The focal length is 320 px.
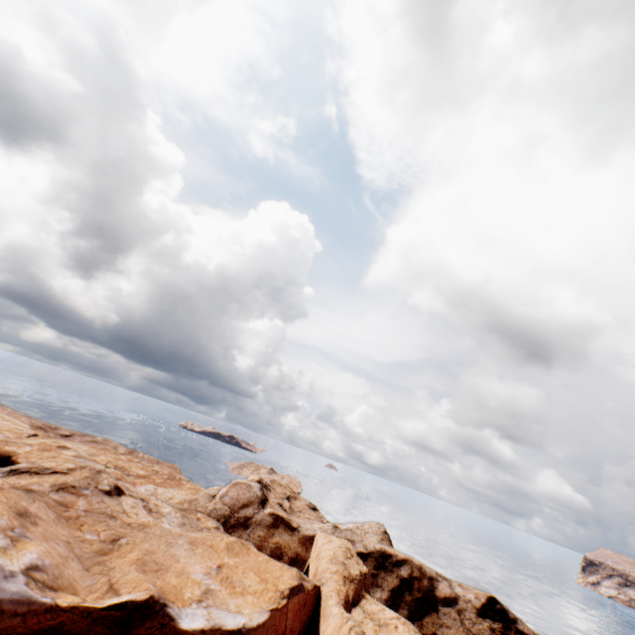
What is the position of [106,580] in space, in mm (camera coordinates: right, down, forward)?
(-11050, 13807, 16641)

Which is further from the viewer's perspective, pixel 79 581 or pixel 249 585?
pixel 249 585

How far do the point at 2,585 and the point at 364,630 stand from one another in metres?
23.6

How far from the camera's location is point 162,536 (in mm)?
24797

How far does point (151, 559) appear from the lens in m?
21.3

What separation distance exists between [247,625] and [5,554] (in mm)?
12712

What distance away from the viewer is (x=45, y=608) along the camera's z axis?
13.1 m

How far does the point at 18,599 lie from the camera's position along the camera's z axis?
42.0 ft

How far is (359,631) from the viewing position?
22.3 meters

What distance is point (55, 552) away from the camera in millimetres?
16328

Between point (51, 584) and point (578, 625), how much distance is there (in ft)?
355

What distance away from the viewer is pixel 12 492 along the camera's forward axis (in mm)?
17297

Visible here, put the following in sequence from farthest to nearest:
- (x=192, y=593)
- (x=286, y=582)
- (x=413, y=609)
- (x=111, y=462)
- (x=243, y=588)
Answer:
1. (x=111, y=462)
2. (x=413, y=609)
3. (x=286, y=582)
4. (x=243, y=588)
5. (x=192, y=593)

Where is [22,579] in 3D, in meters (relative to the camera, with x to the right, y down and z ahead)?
(-12.54, 11.15, 13.49)

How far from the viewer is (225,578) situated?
2175cm

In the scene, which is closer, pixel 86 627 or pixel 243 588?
pixel 86 627

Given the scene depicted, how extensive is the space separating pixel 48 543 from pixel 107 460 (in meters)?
31.2

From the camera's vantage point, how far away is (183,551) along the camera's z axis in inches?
935

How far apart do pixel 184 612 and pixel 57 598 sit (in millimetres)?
6402

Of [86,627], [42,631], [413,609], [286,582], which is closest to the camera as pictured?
[42,631]

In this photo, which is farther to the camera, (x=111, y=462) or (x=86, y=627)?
(x=111, y=462)

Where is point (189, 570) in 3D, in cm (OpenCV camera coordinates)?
(-877, 1724, 2167)

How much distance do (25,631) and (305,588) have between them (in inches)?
711
